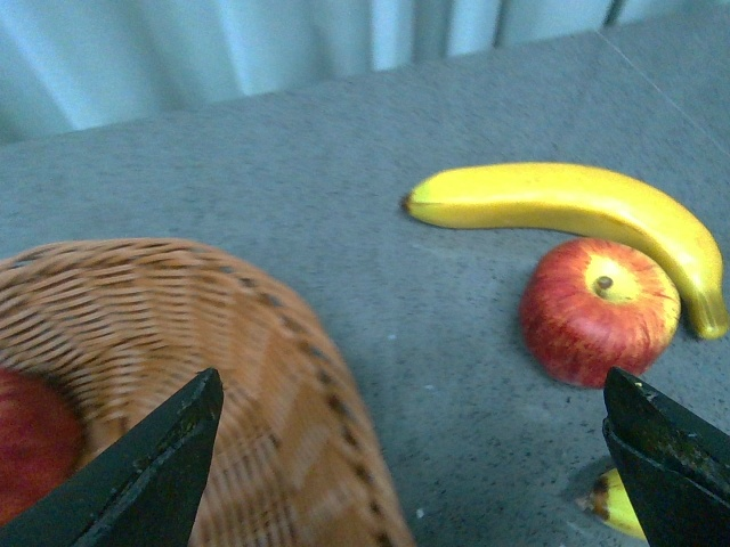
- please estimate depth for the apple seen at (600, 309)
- Approximately 19.8 cm.
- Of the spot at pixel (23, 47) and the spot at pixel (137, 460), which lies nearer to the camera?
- I'd say the spot at pixel (137, 460).
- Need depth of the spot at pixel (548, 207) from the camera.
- Maybe 27.5 cm.
